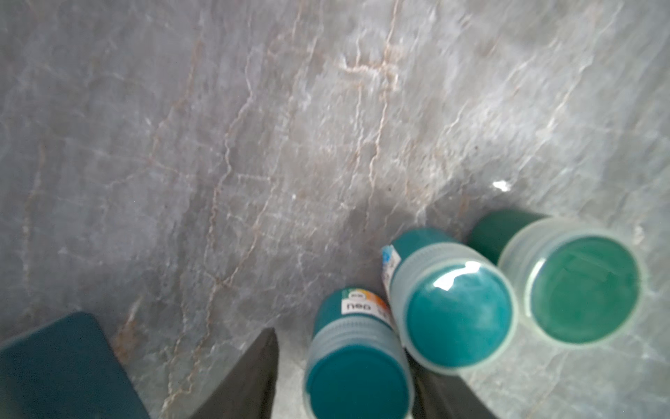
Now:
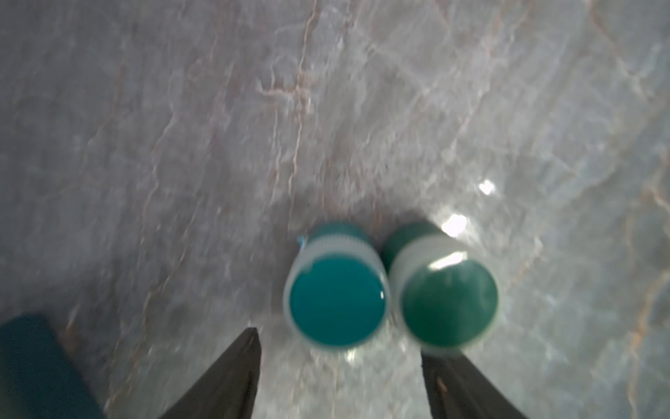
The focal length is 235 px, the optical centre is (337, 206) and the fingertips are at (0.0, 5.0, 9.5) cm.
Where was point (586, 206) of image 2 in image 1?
out of view
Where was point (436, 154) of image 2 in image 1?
[530, 133]
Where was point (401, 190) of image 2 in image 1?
[491, 172]
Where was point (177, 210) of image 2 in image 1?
[249, 196]
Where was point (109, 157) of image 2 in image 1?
[181, 140]
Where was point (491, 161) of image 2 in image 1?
[591, 141]
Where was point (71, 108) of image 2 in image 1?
[144, 88]
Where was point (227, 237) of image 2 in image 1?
[301, 225]
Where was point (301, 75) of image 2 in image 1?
[388, 50]
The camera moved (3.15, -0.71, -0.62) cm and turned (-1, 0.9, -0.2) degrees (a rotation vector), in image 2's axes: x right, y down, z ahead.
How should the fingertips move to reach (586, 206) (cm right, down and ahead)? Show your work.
Same point in image 1: out of view, so can't triangulate
Depth ≈ 9.8 cm
Right of the camera = (x - centre x) · depth / focal length = (586 - 337) · 9.8 / 235 = 10.4 cm
Down from the camera = (y - centre y) · depth / focal length = (206 - 206) · 9.8 / 235 = 0.0 cm
Offset = (right, down, depth) - fingertips = (10.4, 0.0, 9.8) - (0.0, 5.0, 9.5) = (10.4, -5.0, 0.3) cm
If I closed now, would that point be between the fingertips? no
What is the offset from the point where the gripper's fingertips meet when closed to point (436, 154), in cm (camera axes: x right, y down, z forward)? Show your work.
Same point in image 1: (530, 133)
Lens distortion: small
With the camera's turn undone = (530, 133) rotated by (1, -0.9, 0.2) degrees = (525, 130)
Shift in x = 525 - 436 = 89 px
Pixels from centre = 525 - 337 = 188 px
Depth = (focal length · move right - pixels from centre · move ahead) / shift = (235 · 3.15 - 188 · (-0.62)) / 89 = (740.25 - (-116.56)) / 89 = 856.81 / 89 = 9.6 cm
Right of the camera = (x - centre x) · depth / focal length = (436 - 337) · 9.6 / 235 = 4.0 cm
Down from the camera = (y - centre y) · depth / focal length = (154 - 206) · 9.6 / 235 = -2.1 cm
Offset = (right, down, depth) - fingertips = (4.0, -2.1, 9.6) - (0.0, 5.0, 9.5) = (4.0, -7.1, 0.1) cm
If I closed now, would that point be between the fingertips? no
